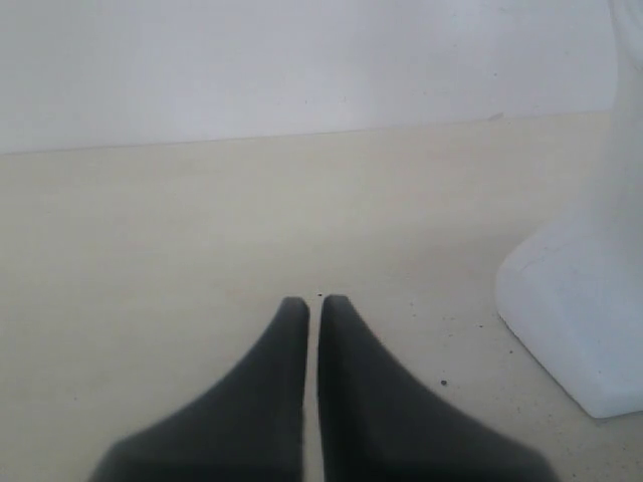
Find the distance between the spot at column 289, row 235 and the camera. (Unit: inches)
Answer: 18.9
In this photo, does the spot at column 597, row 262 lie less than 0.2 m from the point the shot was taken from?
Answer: no
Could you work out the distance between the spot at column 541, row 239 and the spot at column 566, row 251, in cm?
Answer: 2.6
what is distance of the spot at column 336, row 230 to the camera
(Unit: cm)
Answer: 48.7
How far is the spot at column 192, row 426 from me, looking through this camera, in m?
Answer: 0.061
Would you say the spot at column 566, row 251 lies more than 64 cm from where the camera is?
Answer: no
